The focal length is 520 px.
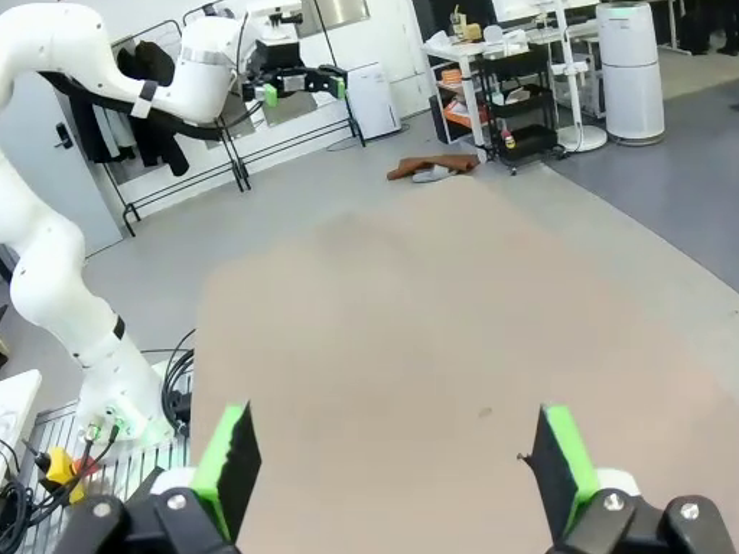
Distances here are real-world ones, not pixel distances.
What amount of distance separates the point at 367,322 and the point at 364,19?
151.57 inches

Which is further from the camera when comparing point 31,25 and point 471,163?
point 471,163

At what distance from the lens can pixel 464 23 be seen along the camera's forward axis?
3.128 meters

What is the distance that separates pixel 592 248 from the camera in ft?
7.206

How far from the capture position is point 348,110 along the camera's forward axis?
4026 mm

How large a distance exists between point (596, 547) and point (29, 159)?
4.336 metres

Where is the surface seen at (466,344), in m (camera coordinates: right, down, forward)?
(0.122, 0.085, 0.636)

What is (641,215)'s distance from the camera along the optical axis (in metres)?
2.286

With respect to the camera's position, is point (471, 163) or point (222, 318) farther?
point (471, 163)

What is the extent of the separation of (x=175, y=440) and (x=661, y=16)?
5.594 m

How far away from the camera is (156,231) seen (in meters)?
3.893

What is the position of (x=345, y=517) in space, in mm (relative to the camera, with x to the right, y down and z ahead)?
(-24, 241, 478)

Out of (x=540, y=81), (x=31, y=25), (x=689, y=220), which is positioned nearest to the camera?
(x=31, y=25)

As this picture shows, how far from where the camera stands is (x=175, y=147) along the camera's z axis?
3831 mm

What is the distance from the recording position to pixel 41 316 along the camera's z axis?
0.686 metres

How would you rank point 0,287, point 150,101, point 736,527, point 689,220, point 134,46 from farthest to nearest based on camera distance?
point 0,287 > point 134,46 > point 689,220 > point 150,101 > point 736,527

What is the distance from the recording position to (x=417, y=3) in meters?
3.886

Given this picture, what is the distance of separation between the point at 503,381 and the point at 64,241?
0.692 m

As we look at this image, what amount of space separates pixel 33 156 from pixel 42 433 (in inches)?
130.66

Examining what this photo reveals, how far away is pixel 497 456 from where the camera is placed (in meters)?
0.488

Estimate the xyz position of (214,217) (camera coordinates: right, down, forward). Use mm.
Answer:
(-1171, -450, 3748)

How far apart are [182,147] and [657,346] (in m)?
4.116

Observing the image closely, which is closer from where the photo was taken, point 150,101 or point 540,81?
point 150,101
